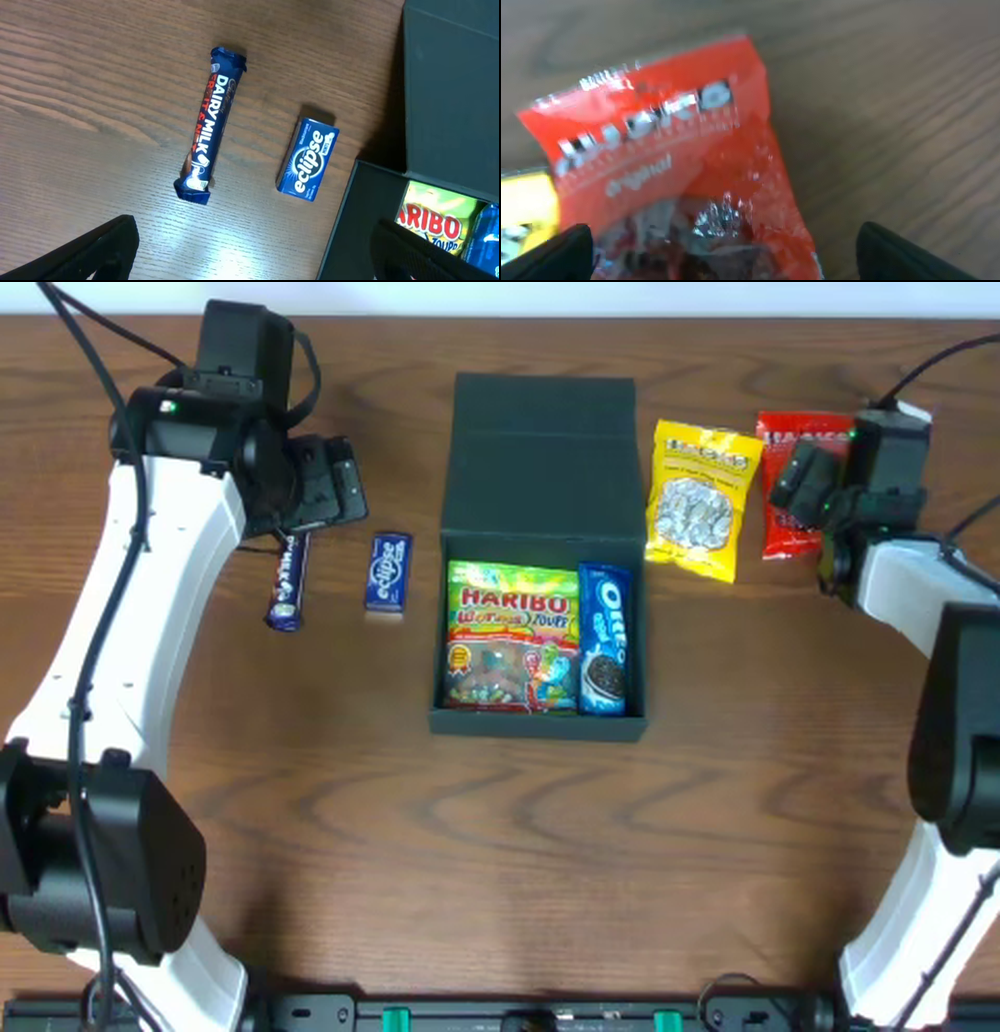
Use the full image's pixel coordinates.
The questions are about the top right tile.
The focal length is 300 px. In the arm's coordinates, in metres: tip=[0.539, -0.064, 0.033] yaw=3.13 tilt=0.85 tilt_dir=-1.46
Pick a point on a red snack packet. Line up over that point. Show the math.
Red snack packet: at (677, 177)
Spot straight below the gripper: (722, 249)
Offset right in the picture ≈ -0.016 m
Offset up in the picture ≈ 0.026 m
Picture right, in the arm's axes = (cos(yaw), sin(yaw)) = (cos(3.13), sin(3.13)) = (-1.000, 0.012)
Picture up, in the arm's axes = (-sin(yaw), cos(yaw)) = (-0.012, -1.000)
Move = offset right * picture right + offset up * picture up = -0.016 * (-1.000, 0.012) + 0.026 * (-0.012, -1.000) = (0.016, -0.026) m
Target = tip + move = (0.539, -0.064) + (0.016, -0.026) = (0.555, -0.090) m
Distance to move = sqrt(0.016^2 + (-0.026)^2) = 0.031 m
Lined up to begin with (within 0.02 m)? 0.031 >= 0.02, so no
